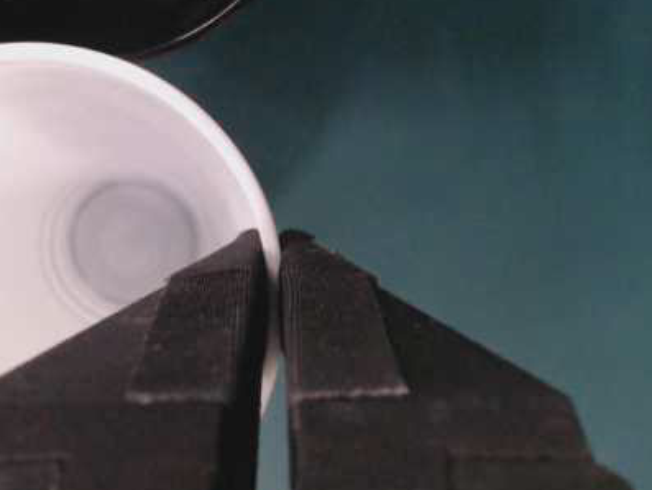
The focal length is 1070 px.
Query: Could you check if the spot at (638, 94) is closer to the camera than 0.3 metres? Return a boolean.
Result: True
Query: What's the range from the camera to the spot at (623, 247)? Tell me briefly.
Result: 0.235 metres.
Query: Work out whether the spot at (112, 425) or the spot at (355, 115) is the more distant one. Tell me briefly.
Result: That would be the spot at (355, 115).
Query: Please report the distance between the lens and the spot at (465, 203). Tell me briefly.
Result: The camera is 0.233 metres from the spot at (465, 203).
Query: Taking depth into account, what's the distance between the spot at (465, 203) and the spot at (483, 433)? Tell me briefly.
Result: That's roughly 0.150 metres.
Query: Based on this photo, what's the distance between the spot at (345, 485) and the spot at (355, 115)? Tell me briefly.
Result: Estimated: 0.156 metres.
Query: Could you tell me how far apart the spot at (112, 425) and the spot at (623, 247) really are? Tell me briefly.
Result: 0.171 metres
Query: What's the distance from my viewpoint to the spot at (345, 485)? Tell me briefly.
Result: Depth: 0.080 metres.
